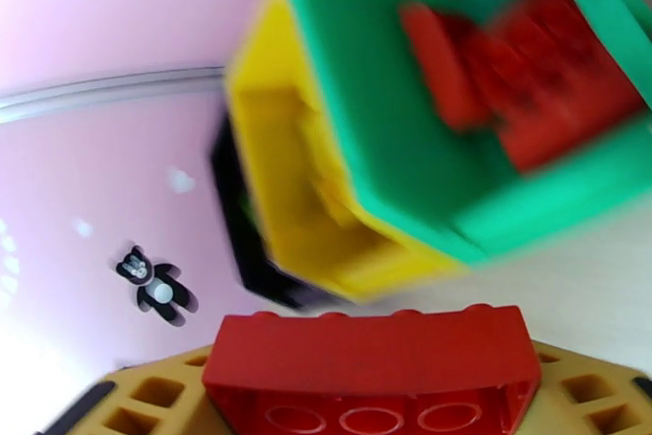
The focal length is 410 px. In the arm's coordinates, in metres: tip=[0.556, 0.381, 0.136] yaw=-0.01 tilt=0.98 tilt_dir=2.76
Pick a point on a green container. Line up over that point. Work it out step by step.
Green container: pixel (446, 188)
Spot straight below the gripper: (590, 245)
Error right in the picture ≈ -0.059 m
Error up in the picture ≈ 0.021 m
Picture right, in the arm's axes = (cos(yaw), sin(yaw)) = (cos(-0.01), sin(-0.01)) = (1.000, -0.010)
Picture up, in the arm's axes = (-sin(yaw), cos(yaw)) = (0.010, 1.000)
Move = error right · picture right + error up · picture up = -0.059 · (1.000, -0.010) + 0.021 · (0.010, 1.000) = (-0.059, 0.022) m
Target = tip + move = (0.556, 0.381) + (-0.059, 0.022) = (0.497, 0.403) m
Length of the move = √((-0.059)² + 0.022²) = 0.063 m
Lined up before moving (within 0.02 m)? 0.063 ≥ 0.02, so no
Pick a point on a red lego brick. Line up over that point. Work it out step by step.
Red lego brick: pixel (404, 379)
Spot straight below the gripper: (590, 245)
Error right in the picture ≈ 0.026 m, after correcting for the viewing angle (in raw pixels, the point is left of the landing spot)
Error up in the picture ≈ 0.020 m, after correcting for the viewing angle (in raw pixels, the point is below the landing spot)
Picture right, in the arm's axes = (cos(yaw), sin(yaw)) = (cos(-0.01), sin(-0.01)) = (1.000, -0.010)
Picture up, in the arm's axes = (-sin(yaw), cos(yaw)) = (0.010, 1.000)
Move = error right · picture right + error up · picture up = 0.026 · (1.000, -0.010) + 0.020 · (0.010, 1.000) = (0.026, 0.020) m
Target = tip + move = (0.556, 0.381) + (0.026, 0.020) = (0.582, 0.401) m
Length of the move = √(0.026² + 0.020²) = 0.033 m
Lined up before moving (within 0.02 m)? 0.033 ≥ 0.02, so no
